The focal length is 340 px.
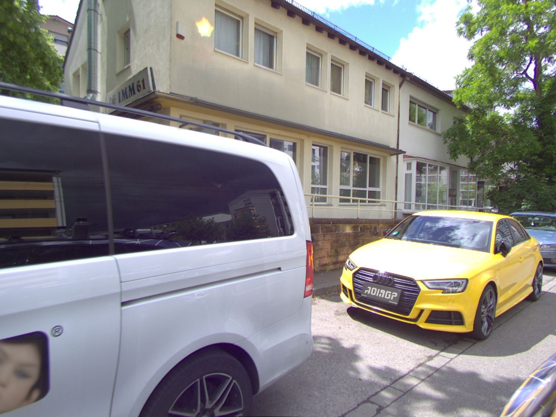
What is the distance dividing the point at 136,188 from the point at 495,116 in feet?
66.7

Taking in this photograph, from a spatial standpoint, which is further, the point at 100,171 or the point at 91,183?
the point at 100,171

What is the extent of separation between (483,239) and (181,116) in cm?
539

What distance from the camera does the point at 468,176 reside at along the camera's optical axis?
22007 mm

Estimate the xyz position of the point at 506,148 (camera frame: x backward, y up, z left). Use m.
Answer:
(-15.71, 2.54, -10.08)

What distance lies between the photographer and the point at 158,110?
1.75m

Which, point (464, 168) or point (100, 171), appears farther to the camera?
point (464, 168)

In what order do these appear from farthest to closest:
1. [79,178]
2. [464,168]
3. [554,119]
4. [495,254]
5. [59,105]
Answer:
[464,168]
[554,119]
[495,254]
[59,105]
[79,178]

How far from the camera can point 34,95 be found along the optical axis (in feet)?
4.47

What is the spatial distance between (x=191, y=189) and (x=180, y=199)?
0.08 meters

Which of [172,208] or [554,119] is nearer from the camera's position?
[172,208]

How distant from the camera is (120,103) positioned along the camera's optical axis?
1.62 meters

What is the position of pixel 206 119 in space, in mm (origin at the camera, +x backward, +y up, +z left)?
(-1932, 483, 408)

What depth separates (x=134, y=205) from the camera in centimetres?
156

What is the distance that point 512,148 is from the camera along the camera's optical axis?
15.4m

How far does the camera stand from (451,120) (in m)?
19.7

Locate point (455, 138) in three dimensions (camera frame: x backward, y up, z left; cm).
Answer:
(-1740, 331, -872)

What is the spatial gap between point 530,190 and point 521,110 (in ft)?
12.6

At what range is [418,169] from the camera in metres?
19.7

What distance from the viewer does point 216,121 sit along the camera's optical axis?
1.99 metres

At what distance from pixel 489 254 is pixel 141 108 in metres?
4.33

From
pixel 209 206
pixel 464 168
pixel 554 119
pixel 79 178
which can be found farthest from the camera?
pixel 464 168

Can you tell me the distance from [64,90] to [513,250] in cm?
499
